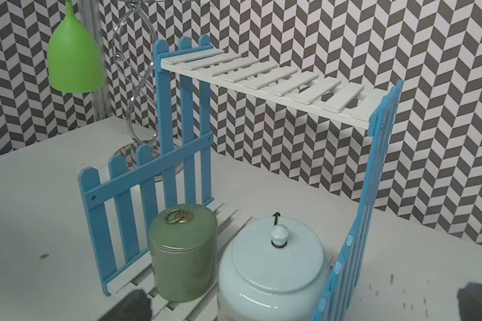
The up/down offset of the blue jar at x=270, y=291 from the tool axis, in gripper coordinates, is 7 inches down.
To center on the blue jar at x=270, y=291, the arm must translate left.
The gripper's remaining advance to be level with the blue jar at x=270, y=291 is 5 inches.
